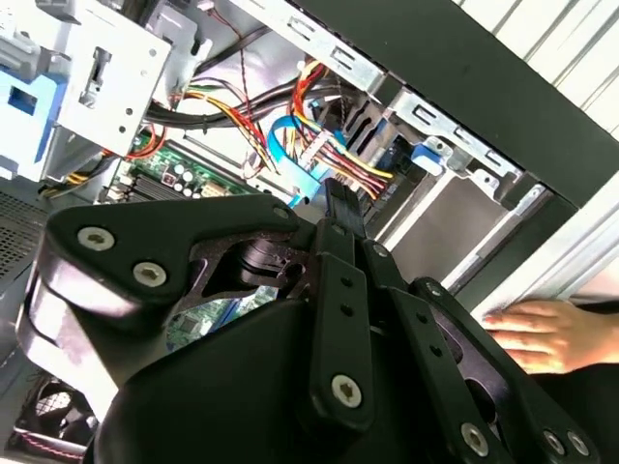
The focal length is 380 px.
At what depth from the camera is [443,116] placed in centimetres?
18.3

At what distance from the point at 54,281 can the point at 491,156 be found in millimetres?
194

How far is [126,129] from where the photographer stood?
18.6 cm

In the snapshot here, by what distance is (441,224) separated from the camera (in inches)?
11.91

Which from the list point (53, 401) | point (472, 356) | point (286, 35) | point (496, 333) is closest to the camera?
point (472, 356)

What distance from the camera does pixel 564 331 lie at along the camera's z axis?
0.430m

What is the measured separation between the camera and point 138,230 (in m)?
0.079

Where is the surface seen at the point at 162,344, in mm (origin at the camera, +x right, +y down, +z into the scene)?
(-28, 22, 73)

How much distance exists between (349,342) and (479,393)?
0.050 m

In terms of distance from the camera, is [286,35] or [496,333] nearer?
[286,35]

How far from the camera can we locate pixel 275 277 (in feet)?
0.380

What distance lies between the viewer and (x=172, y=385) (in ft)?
0.196

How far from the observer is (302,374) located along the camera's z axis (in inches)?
2.74

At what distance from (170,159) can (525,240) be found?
0.288 m

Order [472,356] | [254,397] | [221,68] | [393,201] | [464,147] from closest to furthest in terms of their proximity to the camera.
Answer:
[254,397], [472,356], [464,147], [393,201], [221,68]

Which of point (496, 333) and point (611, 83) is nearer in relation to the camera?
point (611, 83)

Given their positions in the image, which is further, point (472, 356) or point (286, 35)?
point (286, 35)

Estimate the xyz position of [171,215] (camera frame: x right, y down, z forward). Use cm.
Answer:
(-3.2, -0.3, 8.8)

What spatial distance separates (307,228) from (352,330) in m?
0.051

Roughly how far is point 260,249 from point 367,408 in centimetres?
5.7

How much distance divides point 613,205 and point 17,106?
0.515m

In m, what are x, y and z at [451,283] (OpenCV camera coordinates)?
(0.088, 0.033, 0.236)

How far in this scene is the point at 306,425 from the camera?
62 mm
